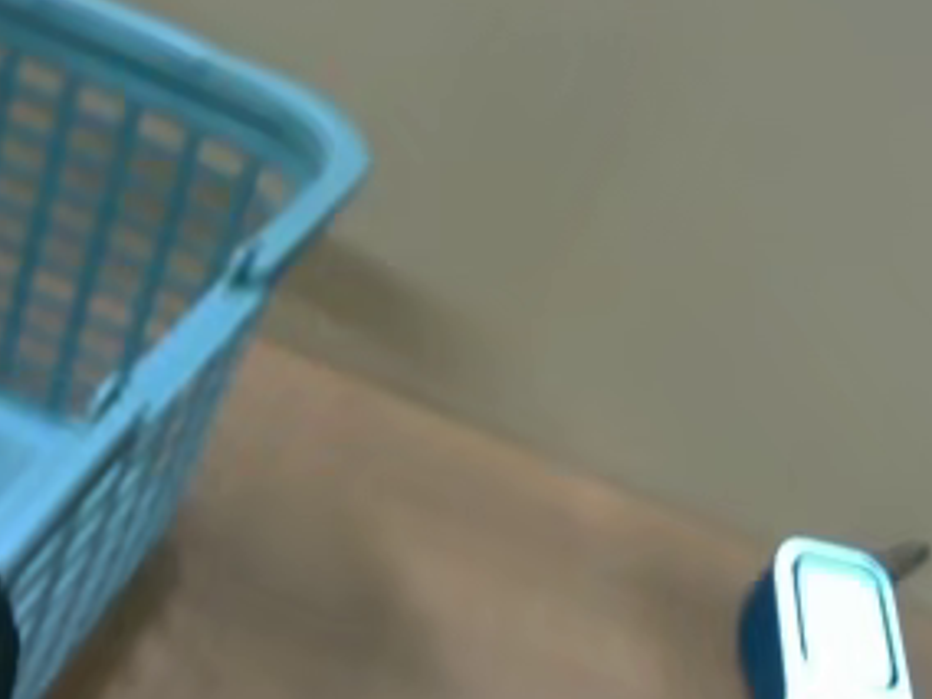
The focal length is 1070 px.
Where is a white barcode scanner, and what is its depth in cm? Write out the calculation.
Location: (825, 667)
Opposite edges: (748, 680), (903, 653)
Size in pixels = sqrt((903 - 748)**2 + (680 - 653)**2) = 157 px
Physical size ~ 9.9 cm
Distance = focal length * physical size / size in pixels = 1070 * 9.9 / 157 = 67.5 cm
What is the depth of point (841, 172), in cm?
67.4
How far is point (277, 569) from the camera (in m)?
0.642
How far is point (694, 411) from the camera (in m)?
0.772
